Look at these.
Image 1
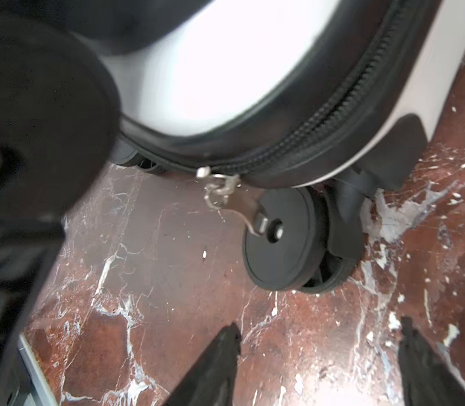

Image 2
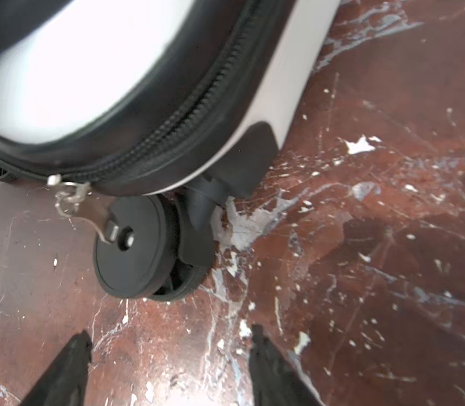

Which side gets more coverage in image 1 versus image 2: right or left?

left

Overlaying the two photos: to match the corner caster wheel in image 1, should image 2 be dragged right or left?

right

